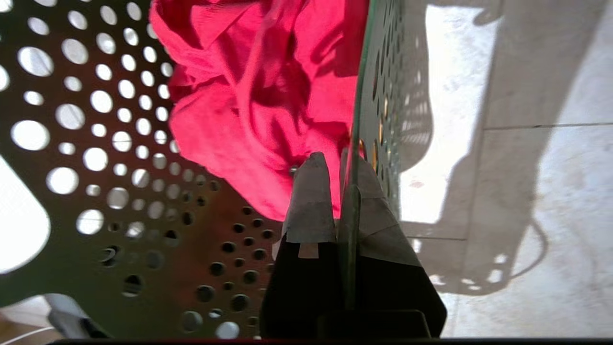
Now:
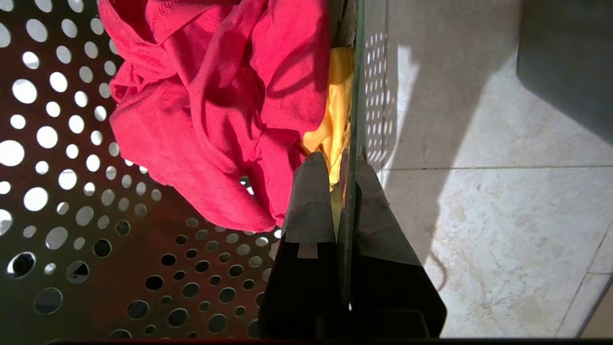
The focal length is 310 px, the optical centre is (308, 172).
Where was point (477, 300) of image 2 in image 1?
[585, 280]
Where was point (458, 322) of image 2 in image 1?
[555, 303]
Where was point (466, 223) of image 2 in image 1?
[584, 190]
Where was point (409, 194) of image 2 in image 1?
[513, 157]
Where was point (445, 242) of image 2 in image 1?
[553, 213]
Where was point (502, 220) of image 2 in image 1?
out of view
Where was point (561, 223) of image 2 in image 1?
out of view
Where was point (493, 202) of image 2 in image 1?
out of view
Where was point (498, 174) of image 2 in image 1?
out of view
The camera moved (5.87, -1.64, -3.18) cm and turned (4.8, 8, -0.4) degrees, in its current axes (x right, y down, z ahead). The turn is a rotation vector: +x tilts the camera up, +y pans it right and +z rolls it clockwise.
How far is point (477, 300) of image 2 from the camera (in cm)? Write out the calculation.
Match in image 1: (585, 280)
Lens distortion: small
Without the rotation = (585, 280) rotated by (-4.8, -8, 0.4) degrees = (522, 299)
Shift in x = 522 - 477 = 45 px
Pixels from centre = 522 - 308 = 214 px
Depth = (focal length * move right - pixels from centre * move ahead) / shift = (310 * 5.87 - 214 * (-3.18)) / 45 = (1819.7 - (-680.52)) / 45 = 2500.22 / 45 = 55.6 cm
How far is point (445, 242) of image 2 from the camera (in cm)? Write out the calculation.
Match in image 1: (553, 213)
Lens distortion: small
Without the rotation = (553, 213) rotated by (-4.8, -8, 0.4) degrees = (492, 236)
Shift in x = 492 - 445 = 47 px
Pixels from centre = 492 - 308 = 184 px
Depth = (focal length * move right - pixels from centre * move ahead) / shift = (310 * 5.87 - 184 * (-3.18)) / 47 = (1819.7 - (-585.12)) / 47 = 2404.82 / 47 = 51.2 cm
